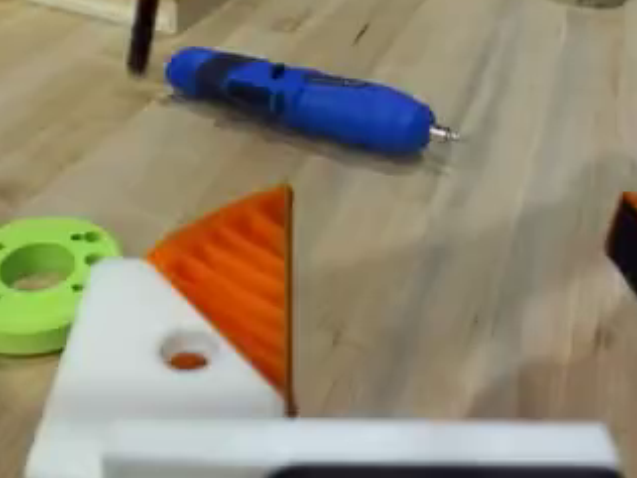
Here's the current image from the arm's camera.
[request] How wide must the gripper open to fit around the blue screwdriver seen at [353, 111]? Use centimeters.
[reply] 4 centimeters
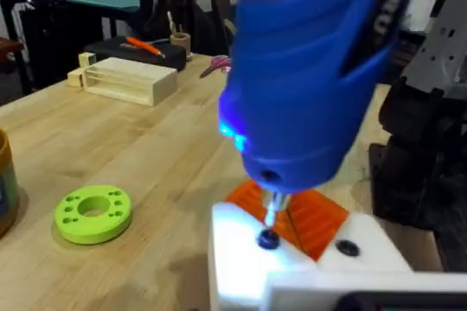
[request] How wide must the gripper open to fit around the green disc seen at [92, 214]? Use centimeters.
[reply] 9 centimeters
